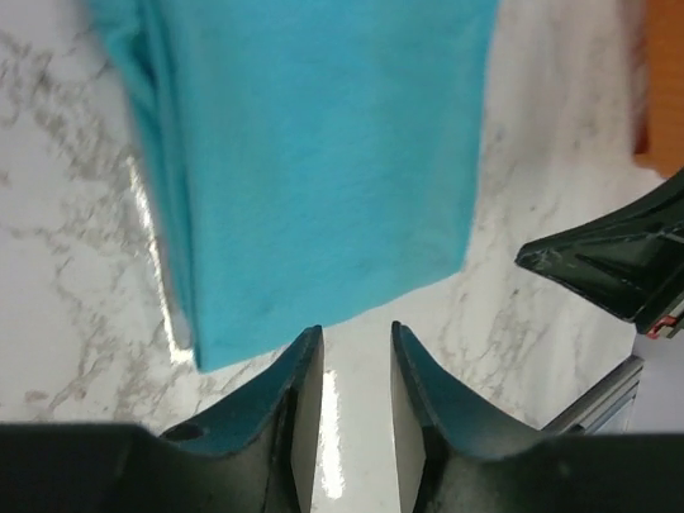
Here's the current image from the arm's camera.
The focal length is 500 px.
> State whether the teal cloth near (305,96) appears left or right of the gripper.
A: right
B: left
B
> how much further forward from the fingertips to the teal cloth near (305,96)
A: 0.137 meters
B: 0.260 meters
C: 0.495 meters
A
